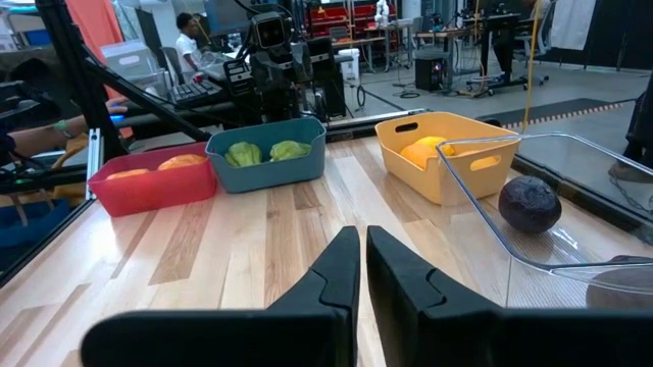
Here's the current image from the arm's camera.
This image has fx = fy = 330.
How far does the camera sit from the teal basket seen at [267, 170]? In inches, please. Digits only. 21.7
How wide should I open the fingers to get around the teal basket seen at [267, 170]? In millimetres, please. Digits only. 185
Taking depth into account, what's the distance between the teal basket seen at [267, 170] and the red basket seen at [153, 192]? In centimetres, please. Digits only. 18.5
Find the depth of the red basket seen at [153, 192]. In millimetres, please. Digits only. 531
